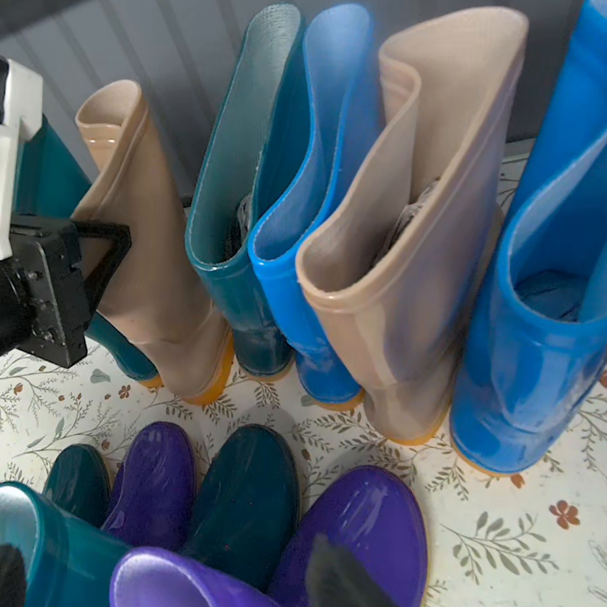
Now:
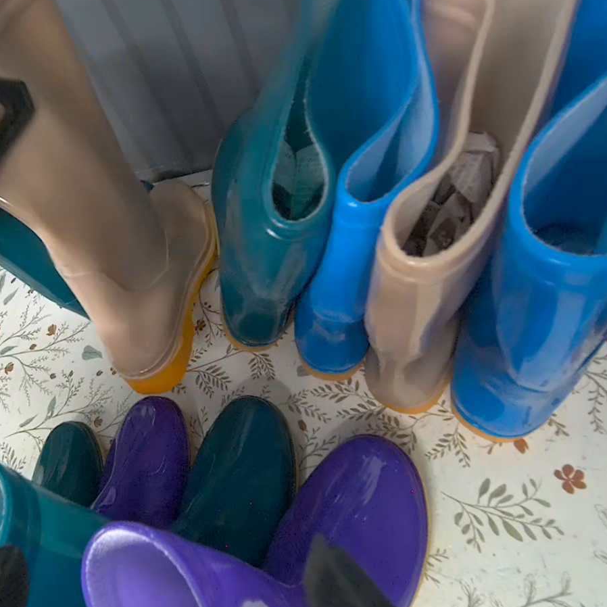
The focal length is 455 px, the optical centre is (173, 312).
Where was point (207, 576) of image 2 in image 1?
[225, 599]
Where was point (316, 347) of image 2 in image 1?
[311, 377]
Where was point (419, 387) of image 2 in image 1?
[416, 421]
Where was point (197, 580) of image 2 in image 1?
[218, 603]
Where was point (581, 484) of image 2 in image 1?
[575, 520]
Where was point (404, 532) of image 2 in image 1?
[404, 563]
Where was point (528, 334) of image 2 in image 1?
[519, 380]
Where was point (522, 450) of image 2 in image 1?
[519, 485]
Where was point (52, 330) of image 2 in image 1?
hidden
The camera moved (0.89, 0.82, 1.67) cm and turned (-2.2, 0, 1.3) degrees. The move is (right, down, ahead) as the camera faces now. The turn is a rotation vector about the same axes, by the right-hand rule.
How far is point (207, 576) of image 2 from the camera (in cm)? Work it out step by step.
In image 1: (225, 599)
Lens distortion: small, but non-square pixels can throw off triangulation
Depth ≈ 13.7 cm
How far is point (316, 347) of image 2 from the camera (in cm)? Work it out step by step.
In image 1: (311, 377)
Lens distortion: small
With the camera's turn undone = (311, 377) rotated by (2.2, 0, -1.3) degrees = (312, 356)
Shift in y = 356 - 347 = 9 px, too small to triangulate
Depth ≈ 36.3 cm
